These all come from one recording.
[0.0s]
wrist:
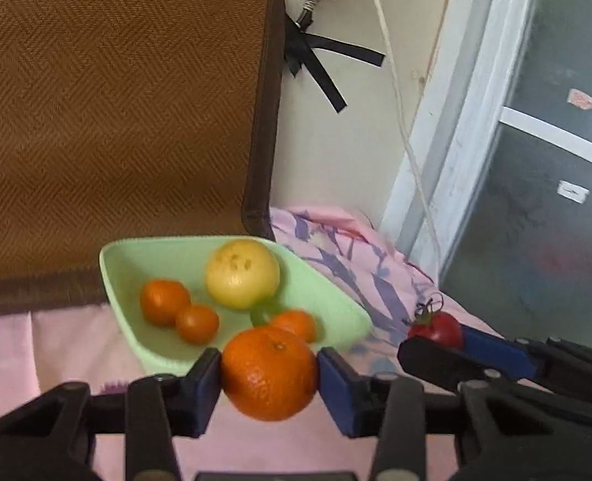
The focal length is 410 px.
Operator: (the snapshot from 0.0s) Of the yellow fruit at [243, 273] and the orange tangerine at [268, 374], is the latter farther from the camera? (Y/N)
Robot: N.
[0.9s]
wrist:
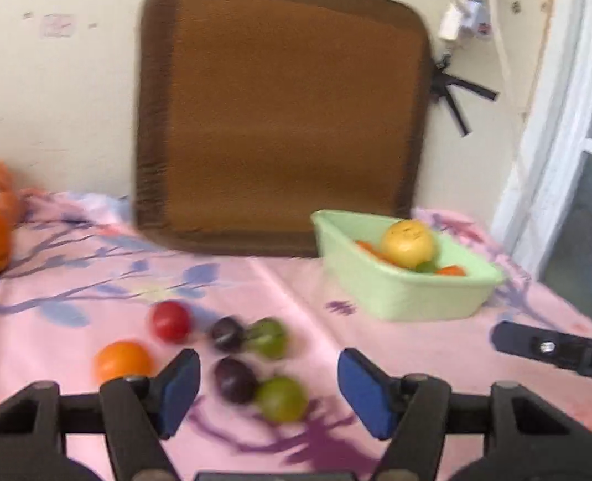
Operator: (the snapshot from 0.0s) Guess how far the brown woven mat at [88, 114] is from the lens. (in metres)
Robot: Approx. 0.325 m.
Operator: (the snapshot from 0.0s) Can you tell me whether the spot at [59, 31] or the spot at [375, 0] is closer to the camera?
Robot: The spot at [59, 31].
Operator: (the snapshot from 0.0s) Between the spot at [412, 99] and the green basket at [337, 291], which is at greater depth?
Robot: The spot at [412, 99].
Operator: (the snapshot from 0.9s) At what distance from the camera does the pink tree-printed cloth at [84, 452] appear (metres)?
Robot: Approx. 0.158 m.
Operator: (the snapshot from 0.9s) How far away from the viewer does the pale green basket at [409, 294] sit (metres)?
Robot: Approx. 0.338 m.
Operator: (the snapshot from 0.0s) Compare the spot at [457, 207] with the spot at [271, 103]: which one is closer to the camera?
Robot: The spot at [271, 103].
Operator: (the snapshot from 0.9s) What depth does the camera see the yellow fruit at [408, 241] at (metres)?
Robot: Approx. 0.452 m.
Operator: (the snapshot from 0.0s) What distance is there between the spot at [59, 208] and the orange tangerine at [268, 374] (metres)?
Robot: Approx. 0.315 m.
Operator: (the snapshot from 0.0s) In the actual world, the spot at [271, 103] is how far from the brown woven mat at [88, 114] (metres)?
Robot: Approx. 0.193 m.
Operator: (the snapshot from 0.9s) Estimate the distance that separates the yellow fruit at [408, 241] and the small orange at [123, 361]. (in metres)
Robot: Approx. 0.341 m.
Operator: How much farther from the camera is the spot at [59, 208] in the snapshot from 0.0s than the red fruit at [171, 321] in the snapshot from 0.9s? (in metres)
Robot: 0.100 m.
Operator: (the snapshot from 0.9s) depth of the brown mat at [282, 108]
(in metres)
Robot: Approx. 0.470 m.
